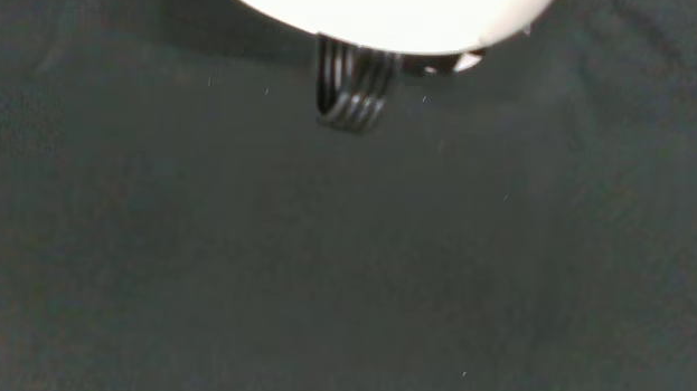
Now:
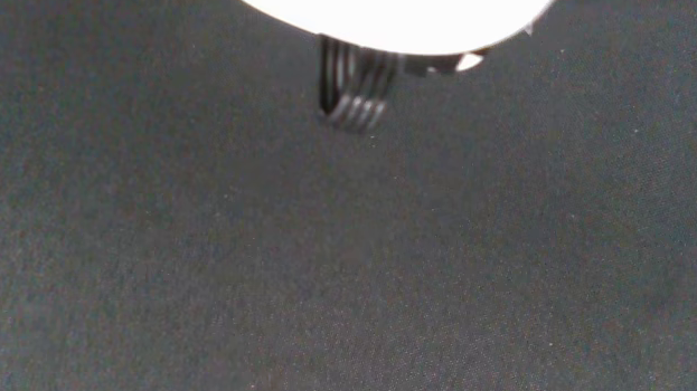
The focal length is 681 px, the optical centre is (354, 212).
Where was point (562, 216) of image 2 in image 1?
[459, 270]
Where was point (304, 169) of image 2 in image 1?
[252, 252]
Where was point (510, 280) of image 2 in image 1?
[424, 327]
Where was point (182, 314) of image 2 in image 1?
[157, 381]
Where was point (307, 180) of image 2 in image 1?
[254, 261]
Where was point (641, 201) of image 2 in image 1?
[520, 253]
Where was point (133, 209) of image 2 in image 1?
[117, 297]
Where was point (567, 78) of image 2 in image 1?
[449, 165]
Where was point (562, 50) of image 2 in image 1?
[442, 145]
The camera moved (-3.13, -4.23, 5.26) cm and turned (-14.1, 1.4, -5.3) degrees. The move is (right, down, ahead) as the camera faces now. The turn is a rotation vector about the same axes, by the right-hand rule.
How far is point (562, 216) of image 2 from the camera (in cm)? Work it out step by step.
In image 1: (459, 270)
Lens distortion: small
Without the rotation = (459, 270) rotated by (14.1, -1.4, 5.3) degrees = (445, 110)
Parallax in x = 445 − 562 = -117 px
Pixels from centre = 445 − 354 = 91 px
Depth = (focal length × move right − pixels from centre × move ahead) / parallax = (681 × (-3.13) − 91 × 5.26) / (-117) = (-2131.53 − 478.66) / (-117) = -2610.19 / (-117) = 22.3 cm
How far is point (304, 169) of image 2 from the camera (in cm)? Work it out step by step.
In image 1: (252, 252)
Lens distortion: small
Without the rotation = (252, 252) rotated by (14.1, -1.4, 5.3) degrees = (237, 72)
Parallax in y = 72 − 169 = -97 px
Pixels from centre = 72 − 212 = -140 px
Depth = (focal length × move down − pixels from centre × move ahead) / parallax = (681 × (-4.23) − (-140) × 5.26) / (-97) = (-2880.63 − (-736.4)) / (-97) = -2144.23 / (-97) = 22.1 cm
